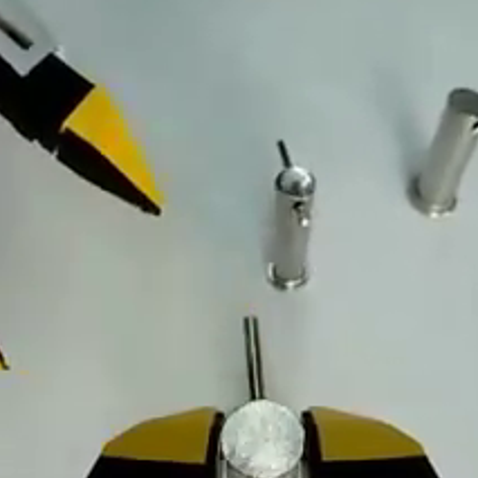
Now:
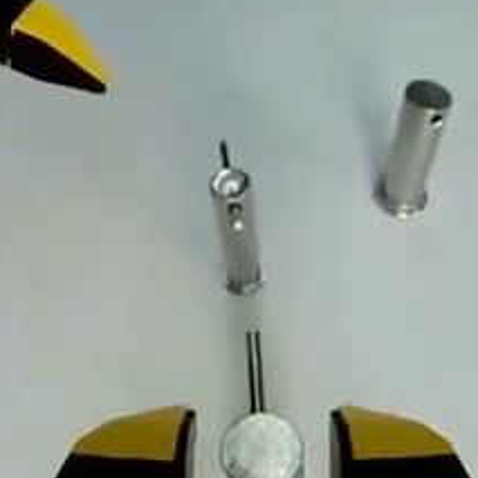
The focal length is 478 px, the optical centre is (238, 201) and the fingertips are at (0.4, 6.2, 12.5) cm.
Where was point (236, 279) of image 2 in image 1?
[282, 274]
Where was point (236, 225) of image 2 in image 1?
[303, 222]
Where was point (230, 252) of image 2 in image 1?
[279, 248]
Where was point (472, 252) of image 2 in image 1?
out of view
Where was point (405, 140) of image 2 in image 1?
[443, 144]
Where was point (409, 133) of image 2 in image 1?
[448, 137]
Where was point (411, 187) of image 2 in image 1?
[445, 188]
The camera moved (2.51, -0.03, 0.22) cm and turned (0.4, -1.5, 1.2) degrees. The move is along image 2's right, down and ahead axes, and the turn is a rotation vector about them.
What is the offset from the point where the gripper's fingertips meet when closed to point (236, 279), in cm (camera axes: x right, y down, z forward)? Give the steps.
Match in image 1: (282, 274)
Lens distortion: small
Corrected for the turn = (282, 274) rotated by (-0.4, 1.5, -1.2) degrees = (296, 277)
Parallax in x = 296 - 236 = 60 px
Pixels from centre = 296 - 238 = 58 px
Depth = (focal length · move right - pixels from centre · move ahead) / parallax = (478 · 2.51 - 58 · 0.22) / 60 = (1199.78 - 12.76) / 60 = 1187.02 / 60 = 19.8 cm
Right of the camera = (x - centre x) · depth / focal length = (236 - 238) · 19.8 / 478 = -0.1 cm
Down from the camera = (y - centre y) · depth / focal length = (279 - 201) · 19.8 / 478 = 3.2 cm
From the fingertips = (right, down, depth) - fingertips = (-0.1, 3.2, 19.8) - (0.4, 6.2, 12.5) = (-0.5, -3.0, 7.3) cm
Between the fingers? no
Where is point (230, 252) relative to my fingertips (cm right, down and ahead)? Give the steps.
Match in image 1: (279, 248)
Lens distortion: small
Corrected for the turn = (279, 248) rotated by (-0.4, 1.5, -1.2) degrees = (293, 250)
Parallax in x = 293 - 230 = 63 px
Pixels from centre = 293 - 238 = 55 px
Depth = (focal length · move right - pixels from centre · move ahead) / parallax = (478 · 2.51 - 55 · 0.22) / 63 = (1199.78 - 12.1) / 63 = 1187.68 / 63 = 18.9 cm
Right of the camera = (x - centre x) · depth / focal length = (230 - 238) · 18.9 / 478 = -0.3 cm
Down from the camera = (y - centre y) · depth / focal length = (252 - 201) · 18.9 / 478 = 2.0 cm
From the fingertips = (right, down, depth) - fingertips = (-0.3, 2.0, 18.9) - (0.4, 6.2, 12.5) = (-0.7, -4.2, 6.4) cm
Between the fingers? no
